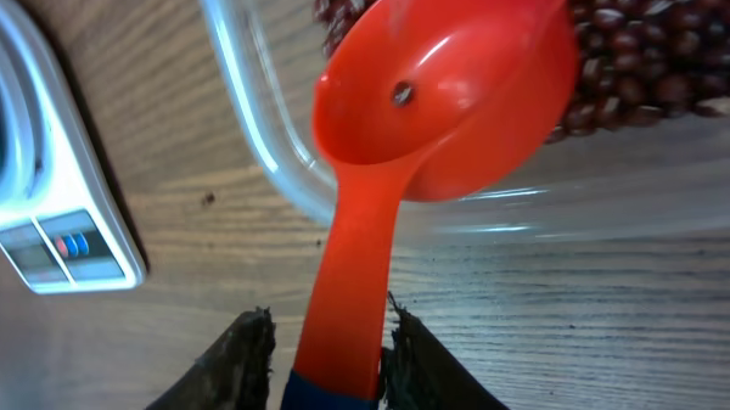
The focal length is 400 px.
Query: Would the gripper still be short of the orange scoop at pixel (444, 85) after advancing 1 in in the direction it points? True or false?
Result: true
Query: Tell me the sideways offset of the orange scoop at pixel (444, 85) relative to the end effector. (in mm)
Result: 32 to the right
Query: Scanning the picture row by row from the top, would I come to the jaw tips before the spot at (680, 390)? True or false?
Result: true
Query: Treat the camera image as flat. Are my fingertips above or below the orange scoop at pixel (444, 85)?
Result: below
